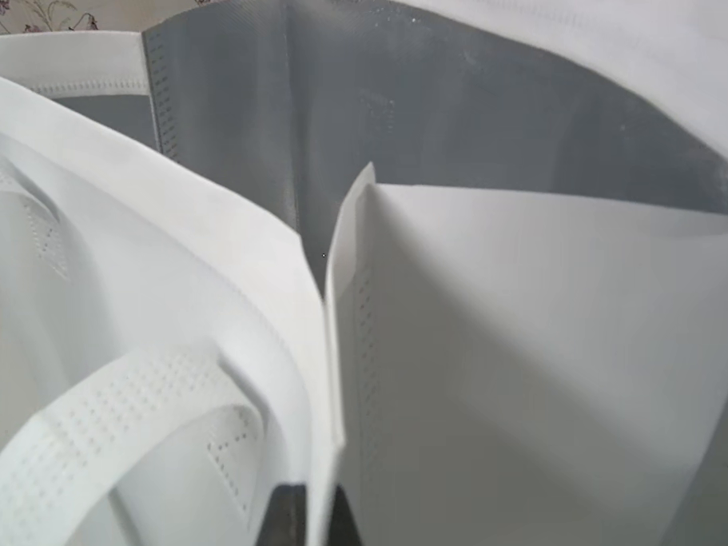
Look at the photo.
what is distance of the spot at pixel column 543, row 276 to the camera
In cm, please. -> 11 cm
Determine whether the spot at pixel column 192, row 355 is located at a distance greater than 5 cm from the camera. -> yes
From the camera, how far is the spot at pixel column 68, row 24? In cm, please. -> 56 cm
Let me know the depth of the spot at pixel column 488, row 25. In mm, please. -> 164 mm
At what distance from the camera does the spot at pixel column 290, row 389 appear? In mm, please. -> 98 mm
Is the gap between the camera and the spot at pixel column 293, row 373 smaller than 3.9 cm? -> no
